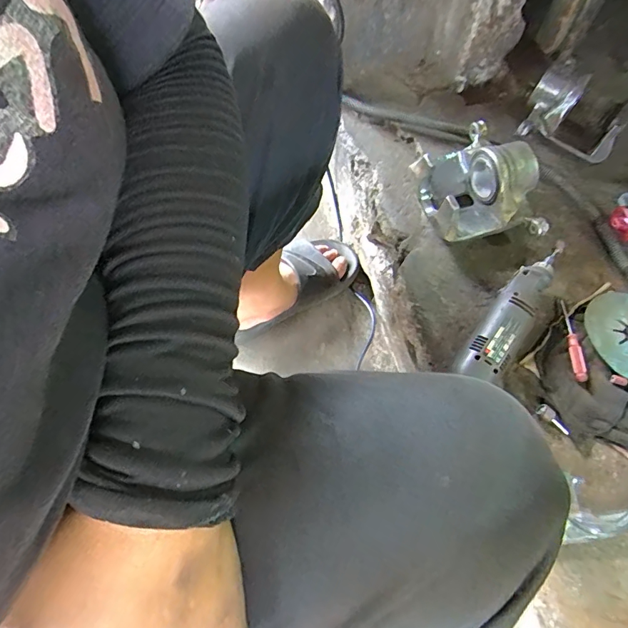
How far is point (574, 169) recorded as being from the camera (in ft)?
1.91

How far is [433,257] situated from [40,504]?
0.49m

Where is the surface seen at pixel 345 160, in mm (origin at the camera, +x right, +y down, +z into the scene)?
(48, -230, 658)

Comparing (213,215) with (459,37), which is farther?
(459,37)

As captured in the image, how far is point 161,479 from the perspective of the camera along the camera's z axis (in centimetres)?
16.5

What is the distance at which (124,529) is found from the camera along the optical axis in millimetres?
161

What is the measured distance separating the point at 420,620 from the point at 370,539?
54 mm

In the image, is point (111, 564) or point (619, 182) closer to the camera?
point (111, 564)

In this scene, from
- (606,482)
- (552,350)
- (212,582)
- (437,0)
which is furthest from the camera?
(437,0)

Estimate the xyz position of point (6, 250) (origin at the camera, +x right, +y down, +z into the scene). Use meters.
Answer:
(-0.086, -0.018, 0.123)

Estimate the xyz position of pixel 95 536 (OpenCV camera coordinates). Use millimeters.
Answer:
(-80, 82, 161)

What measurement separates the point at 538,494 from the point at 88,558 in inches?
8.01

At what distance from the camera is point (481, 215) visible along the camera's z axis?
54.2 centimetres

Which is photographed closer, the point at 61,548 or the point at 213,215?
the point at 61,548

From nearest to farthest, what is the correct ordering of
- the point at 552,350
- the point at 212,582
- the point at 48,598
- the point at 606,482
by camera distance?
the point at 48,598 < the point at 212,582 < the point at 606,482 < the point at 552,350

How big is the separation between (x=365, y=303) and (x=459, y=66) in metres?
0.39

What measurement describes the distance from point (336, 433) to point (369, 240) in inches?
19.43

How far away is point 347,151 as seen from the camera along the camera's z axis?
64.9cm

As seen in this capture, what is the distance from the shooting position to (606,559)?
1.354ft

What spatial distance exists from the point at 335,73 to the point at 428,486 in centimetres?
35.2

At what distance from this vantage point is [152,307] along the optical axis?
18.7cm

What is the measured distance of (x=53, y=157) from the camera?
0.13 meters

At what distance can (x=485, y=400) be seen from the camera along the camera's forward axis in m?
0.24
